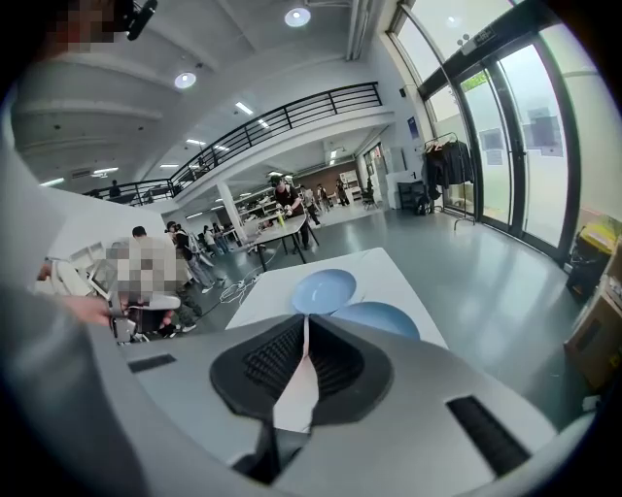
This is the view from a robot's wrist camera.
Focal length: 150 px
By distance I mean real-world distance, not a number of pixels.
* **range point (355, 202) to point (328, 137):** 283.3 centimeters
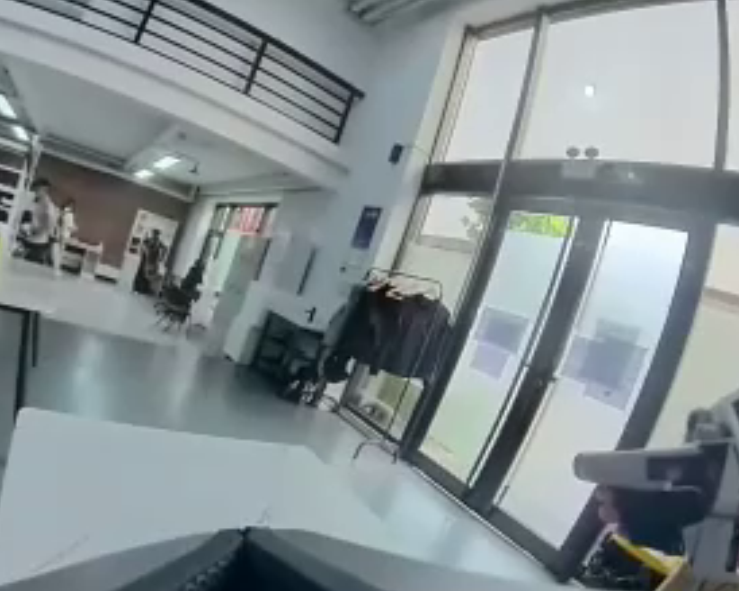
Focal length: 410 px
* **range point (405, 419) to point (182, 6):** 465.4 centimeters
